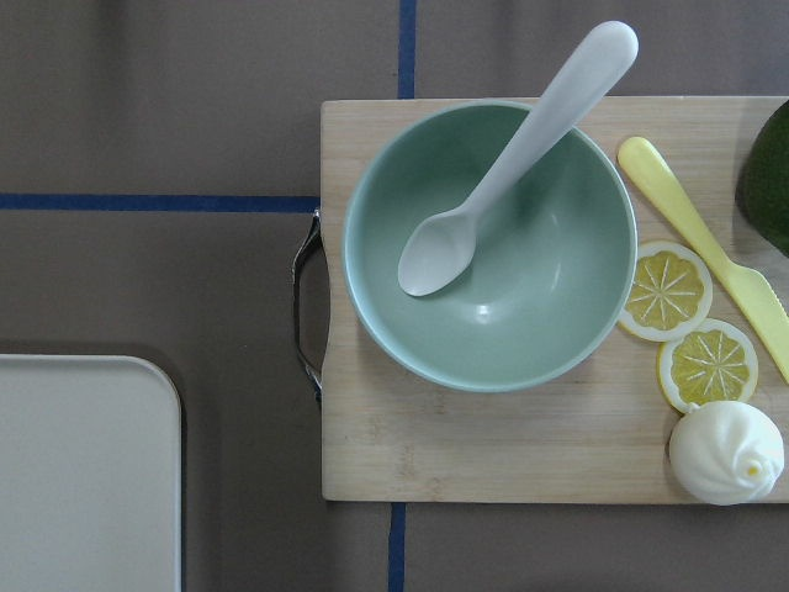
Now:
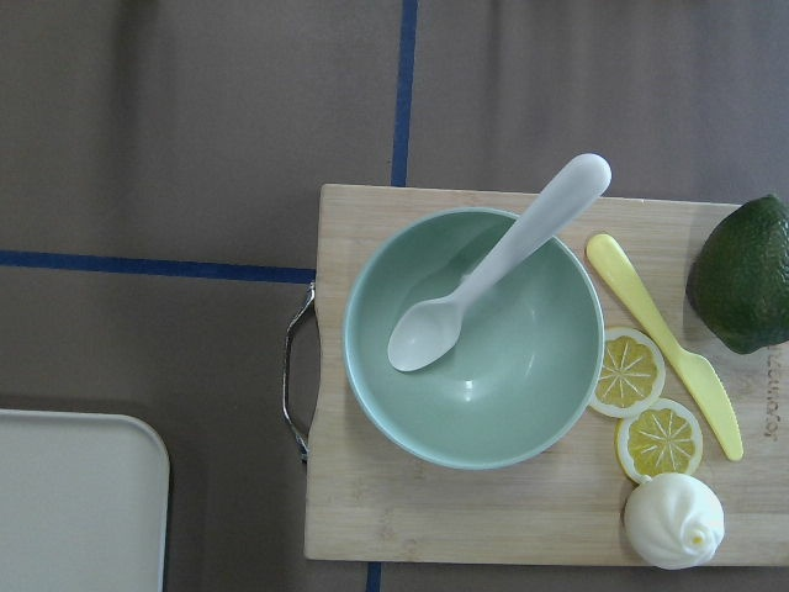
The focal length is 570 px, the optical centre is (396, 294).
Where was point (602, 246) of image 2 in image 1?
[636, 150]
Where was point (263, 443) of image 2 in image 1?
[275, 382]
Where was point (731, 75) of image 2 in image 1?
out of view
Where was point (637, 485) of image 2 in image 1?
[683, 415]
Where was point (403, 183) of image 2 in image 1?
[411, 96]
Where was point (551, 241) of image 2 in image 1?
[572, 133]
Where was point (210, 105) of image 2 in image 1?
[201, 26]
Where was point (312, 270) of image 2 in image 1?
[317, 197]
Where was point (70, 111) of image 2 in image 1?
[59, 44]
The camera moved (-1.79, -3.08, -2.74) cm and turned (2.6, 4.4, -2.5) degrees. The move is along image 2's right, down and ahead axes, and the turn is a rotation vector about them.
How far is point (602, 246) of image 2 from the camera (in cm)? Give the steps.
In image 1: (636, 150)
Lens distortion: small
Without the rotation = (636, 150) rotated by (-2.6, -4.4, 2.5) degrees = (589, 190)
Disparity in y = 190 - 246 = -56 px
Pixels from centre = 190 - 294 = -104 px
Depth = (focal length × move down - pixels from centre × move ahead) / disparity = (570 × (-3.08) - (-104) × (-2.74)) / (-56) = (-1755.6 - 284.96) / (-56) = -2040.56 / (-56) = 36.4 cm
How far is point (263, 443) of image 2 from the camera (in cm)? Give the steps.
In image 1: (275, 382)
Lens distortion: small
Without the rotation = (275, 382) rotated by (-2.6, -4.4, 2.5) degrees = (223, 404)
Disparity in x = 223 - 263 = -40 px
Pixels from centre = 223 - 396 = -173 px
Depth = (focal length × move right - pixels from centre × move ahead) / disparity = (570 × (-1.79) - (-173) × (-2.74)) / (-40) = (-1020.3 - 474.02) / (-40) = -1494.32 / (-40) = 37.4 cm
